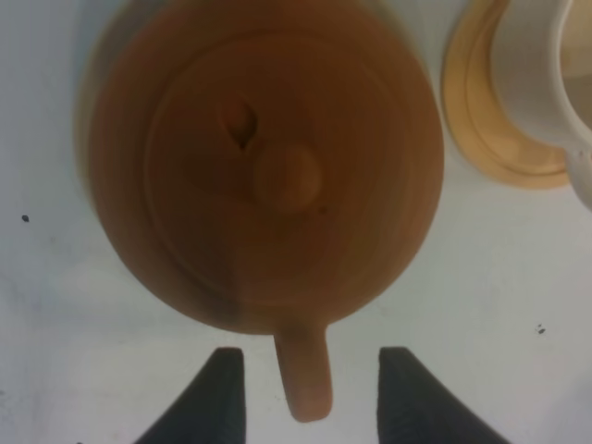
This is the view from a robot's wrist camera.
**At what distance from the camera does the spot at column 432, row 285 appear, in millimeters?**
Approximately 222mm

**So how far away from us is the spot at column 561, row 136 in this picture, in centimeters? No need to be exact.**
Approximately 19cm

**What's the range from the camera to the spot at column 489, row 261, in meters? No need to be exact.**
Approximately 0.22m

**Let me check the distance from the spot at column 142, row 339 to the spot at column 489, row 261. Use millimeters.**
Approximately 138mm

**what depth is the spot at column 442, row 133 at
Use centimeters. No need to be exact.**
Approximately 20cm

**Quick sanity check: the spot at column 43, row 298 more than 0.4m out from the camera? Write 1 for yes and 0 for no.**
0

